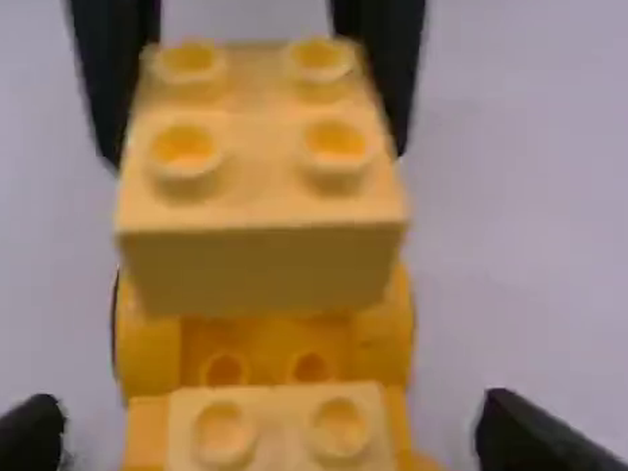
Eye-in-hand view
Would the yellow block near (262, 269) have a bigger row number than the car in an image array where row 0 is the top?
No
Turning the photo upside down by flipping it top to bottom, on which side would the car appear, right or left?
Left
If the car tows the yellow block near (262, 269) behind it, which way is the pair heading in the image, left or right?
Left
